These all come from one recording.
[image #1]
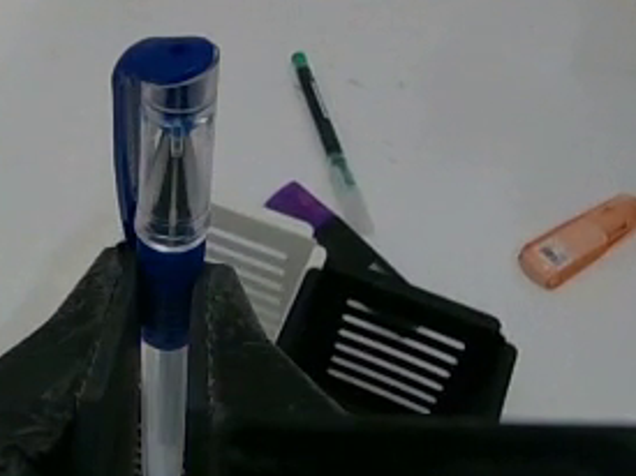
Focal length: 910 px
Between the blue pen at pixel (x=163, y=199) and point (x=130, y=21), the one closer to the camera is the blue pen at pixel (x=163, y=199).
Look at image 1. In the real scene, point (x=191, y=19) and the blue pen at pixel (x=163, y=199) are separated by 19.7 in, point to point.
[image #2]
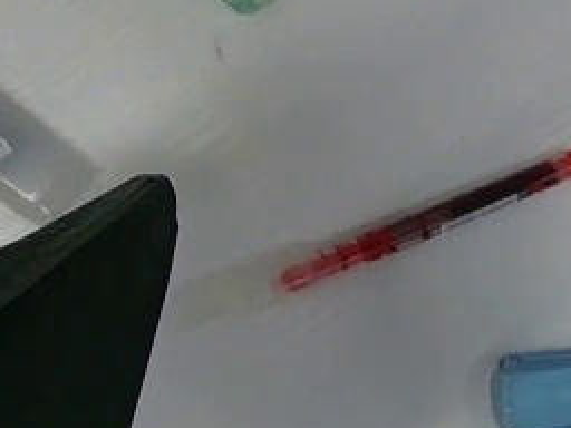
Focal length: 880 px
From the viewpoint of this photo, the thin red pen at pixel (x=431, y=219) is 11.4 in away.
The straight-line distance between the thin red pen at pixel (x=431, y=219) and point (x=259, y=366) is 2.8 in.
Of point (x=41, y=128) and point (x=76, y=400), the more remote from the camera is point (x=41, y=128).
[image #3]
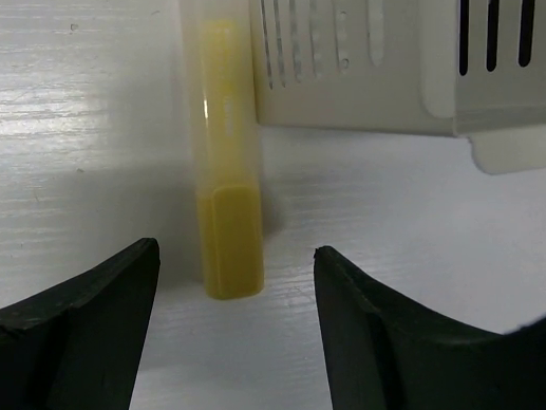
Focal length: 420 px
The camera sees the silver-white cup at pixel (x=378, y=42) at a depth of 2.7 in.
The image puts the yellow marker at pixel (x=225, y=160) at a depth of 5.9 in.
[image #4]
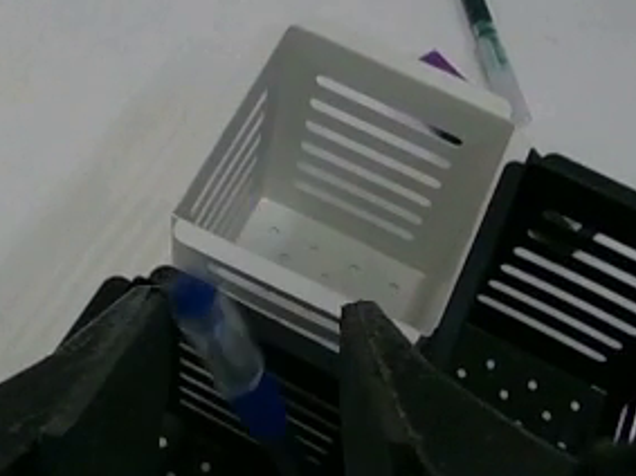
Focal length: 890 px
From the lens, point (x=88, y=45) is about 15.0 in away.
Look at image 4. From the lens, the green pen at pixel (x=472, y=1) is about 16.4 in away.
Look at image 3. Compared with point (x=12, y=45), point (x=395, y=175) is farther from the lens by 2.0 in.
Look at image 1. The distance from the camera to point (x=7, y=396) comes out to 3.4 in.
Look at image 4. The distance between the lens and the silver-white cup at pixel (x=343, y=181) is 12.6 in.
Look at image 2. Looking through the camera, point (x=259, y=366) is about 11.4 in away.
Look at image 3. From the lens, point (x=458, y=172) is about 7.5 in away.
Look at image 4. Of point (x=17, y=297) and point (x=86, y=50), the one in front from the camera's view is point (x=17, y=297).
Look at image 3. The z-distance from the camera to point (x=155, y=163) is 5.9 in.
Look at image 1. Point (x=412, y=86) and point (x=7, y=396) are 20.4 in apart.
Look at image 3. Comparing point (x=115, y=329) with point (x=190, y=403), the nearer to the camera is point (x=115, y=329).
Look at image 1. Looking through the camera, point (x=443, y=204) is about 21.0 in away.
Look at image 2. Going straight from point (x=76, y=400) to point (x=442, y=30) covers 8.3 in.
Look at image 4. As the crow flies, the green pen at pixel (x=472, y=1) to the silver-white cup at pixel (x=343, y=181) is 5.8 in.
